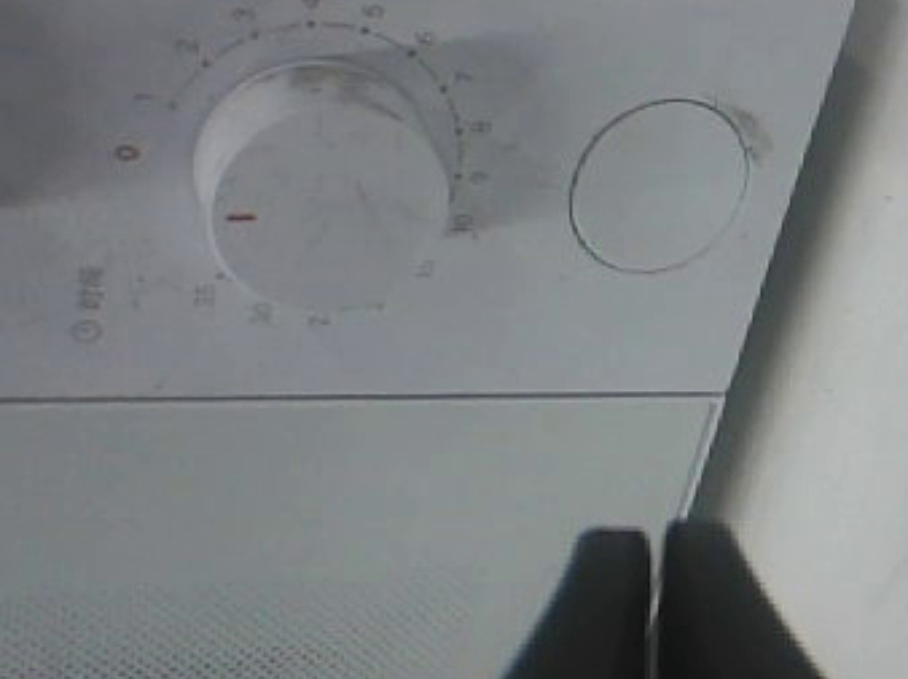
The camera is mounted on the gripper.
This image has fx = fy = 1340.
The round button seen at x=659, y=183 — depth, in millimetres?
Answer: 246 millimetres.
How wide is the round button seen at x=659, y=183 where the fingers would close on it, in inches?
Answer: 1.4 inches.
